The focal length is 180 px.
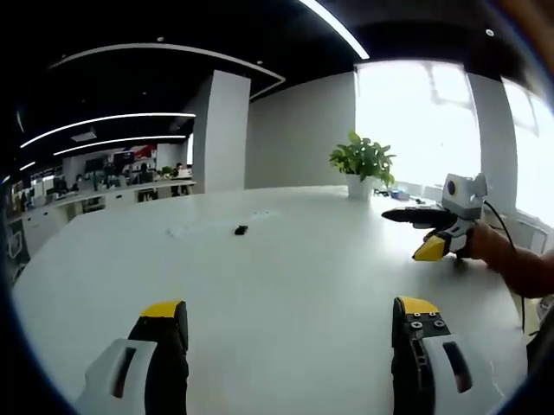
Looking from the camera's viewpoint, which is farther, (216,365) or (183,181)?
(183,181)

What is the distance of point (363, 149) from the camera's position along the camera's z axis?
33.18 inches

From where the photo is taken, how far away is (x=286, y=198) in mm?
791

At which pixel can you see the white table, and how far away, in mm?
[286,277], 215 mm

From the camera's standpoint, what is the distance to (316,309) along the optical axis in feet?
0.524

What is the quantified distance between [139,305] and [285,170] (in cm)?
307.1

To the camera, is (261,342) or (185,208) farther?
(185,208)

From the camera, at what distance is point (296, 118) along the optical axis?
270.0 cm

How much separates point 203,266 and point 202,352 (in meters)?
0.137

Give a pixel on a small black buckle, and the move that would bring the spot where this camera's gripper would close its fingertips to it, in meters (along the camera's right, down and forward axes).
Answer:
(241, 229), offset (-0.086, -0.027, 0.235)

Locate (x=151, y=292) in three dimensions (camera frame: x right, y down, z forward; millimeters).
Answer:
(-148, 83, 151)

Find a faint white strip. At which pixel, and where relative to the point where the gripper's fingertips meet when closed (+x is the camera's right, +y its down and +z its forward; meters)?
[209,226], offset (-0.168, -0.031, 0.263)

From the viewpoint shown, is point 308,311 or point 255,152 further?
point 255,152

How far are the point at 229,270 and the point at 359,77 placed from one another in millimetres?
2981

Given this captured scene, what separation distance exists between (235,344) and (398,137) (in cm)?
252.9

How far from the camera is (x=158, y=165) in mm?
4862

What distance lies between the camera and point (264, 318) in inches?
5.72

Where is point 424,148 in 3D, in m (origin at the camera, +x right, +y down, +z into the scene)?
(1.678, -0.836, 1.623)

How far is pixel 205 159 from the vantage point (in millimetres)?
2311

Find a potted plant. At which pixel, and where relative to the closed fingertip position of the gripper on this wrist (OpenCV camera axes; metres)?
[363,169], offset (0.375, -0.277, 0.670)

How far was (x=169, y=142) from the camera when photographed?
16.131 feet
